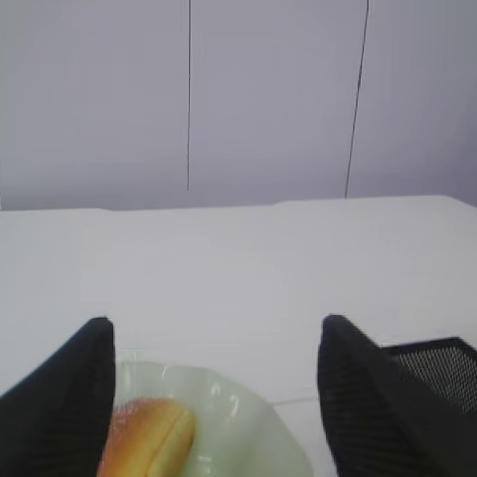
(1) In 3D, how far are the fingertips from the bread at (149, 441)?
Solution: About 9.4 in
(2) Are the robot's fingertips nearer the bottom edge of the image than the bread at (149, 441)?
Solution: No
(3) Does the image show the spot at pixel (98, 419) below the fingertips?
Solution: Yes
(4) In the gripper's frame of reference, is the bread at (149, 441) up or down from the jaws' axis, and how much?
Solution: Down 7.1 in
